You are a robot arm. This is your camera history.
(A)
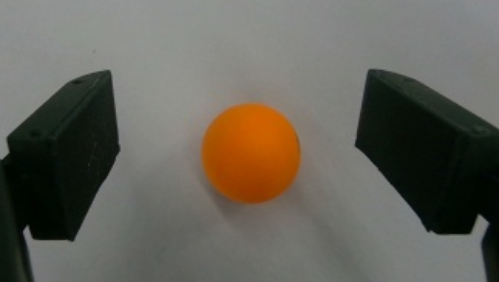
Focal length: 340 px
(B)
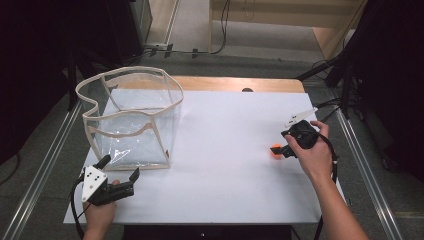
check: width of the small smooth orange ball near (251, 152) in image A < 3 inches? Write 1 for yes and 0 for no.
1

